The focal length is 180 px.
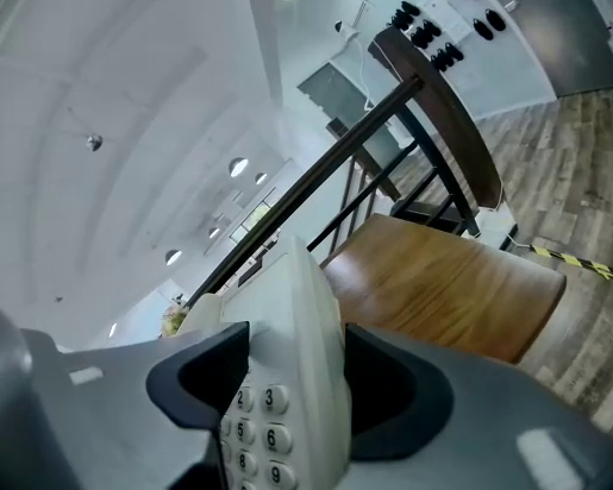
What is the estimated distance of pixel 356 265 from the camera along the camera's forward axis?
53.4 cm

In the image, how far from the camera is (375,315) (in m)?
0.343

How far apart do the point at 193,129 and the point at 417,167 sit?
447.3cm

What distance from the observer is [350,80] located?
2.790m

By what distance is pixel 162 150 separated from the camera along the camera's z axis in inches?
111.74

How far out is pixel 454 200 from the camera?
0.816m

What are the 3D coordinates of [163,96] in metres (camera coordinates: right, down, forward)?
(-2.364, -2.473, 1.927)

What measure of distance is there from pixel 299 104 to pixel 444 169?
10.479ft

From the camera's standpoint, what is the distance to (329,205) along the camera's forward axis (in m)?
2.275

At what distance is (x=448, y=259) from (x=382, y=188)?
7.235ft

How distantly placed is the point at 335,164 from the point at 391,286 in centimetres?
55.4

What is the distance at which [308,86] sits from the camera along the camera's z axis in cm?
278.0

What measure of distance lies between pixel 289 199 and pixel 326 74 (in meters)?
3.823

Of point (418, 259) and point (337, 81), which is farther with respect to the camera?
point (337, 81)

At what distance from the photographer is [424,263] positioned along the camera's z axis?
1.104 ft

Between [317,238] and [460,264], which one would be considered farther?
[317,238]

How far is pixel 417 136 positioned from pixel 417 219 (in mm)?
1206

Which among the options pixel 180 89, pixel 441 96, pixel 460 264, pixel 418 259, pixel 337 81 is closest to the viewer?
pixel 460 264

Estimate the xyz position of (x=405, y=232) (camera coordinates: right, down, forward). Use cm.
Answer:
(26.8, -3.3, 45.5)

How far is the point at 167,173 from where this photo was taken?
3445 mm

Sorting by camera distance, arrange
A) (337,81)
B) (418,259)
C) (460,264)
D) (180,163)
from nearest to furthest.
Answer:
(460,264)
(418,259)
(337,81)
(180,163)

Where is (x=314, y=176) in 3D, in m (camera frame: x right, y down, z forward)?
(0.036, -0.283, 0.710)

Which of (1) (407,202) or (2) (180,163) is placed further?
(2) (180,163)
